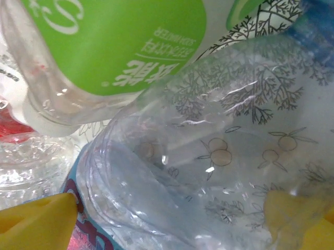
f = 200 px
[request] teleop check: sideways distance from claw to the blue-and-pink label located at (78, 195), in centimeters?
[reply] 4.3 left
